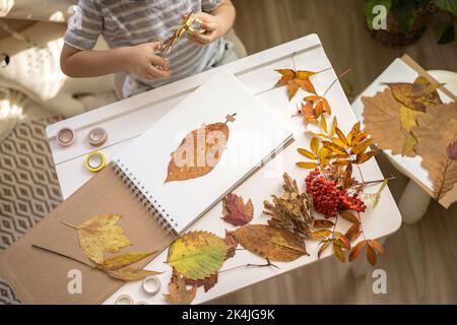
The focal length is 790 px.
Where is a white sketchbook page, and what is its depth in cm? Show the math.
Location: (189, 119)
Endpoints: (144, 192), (262, 103)
Size in the image = √((262 − 144)² + (192 − 103)²) = 148 px
Actual size ≈ 30.0 cm
Depth = focal length × actual size / size in the image = 790 × 30.0 / 148 = 160.1 cm
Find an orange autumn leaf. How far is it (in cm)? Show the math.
Location: (199, 151)
Endpoints: (165, 182), (234, 115)
Size in the image = √((234 − 165)² + (182 − 115)²) = 96 px
Actual size ≈ 19.4 cm
Depth = focal length × actual size / size in the image = 790 × 19.4 / 96 = 159.6 cm
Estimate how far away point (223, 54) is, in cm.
186.7
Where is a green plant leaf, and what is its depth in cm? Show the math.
Location: (197, 254)
Endpoints: (167, 259), (227, 249)
Size in the image = √((227 − 167)² + (259 − 249)²) = 61 px
Actual size ≈ 12.1 cm
Depth = focal length × actual size / size in the image = 790 × 12.1 / 61 = 156.7 cm
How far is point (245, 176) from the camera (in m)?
1.58
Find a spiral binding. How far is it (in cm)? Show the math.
Location: (143, 196)
Endpoints: (114, 161), (174, 231)
Size in the image = √((174 − 114)² + (231 − 161)²) = 92 px
Actual size ≈ 18.2 cm
Depth = focal length × actual size / size in the image = 790 × 18.2 / 92 = 156.3 cm
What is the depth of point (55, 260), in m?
1.56
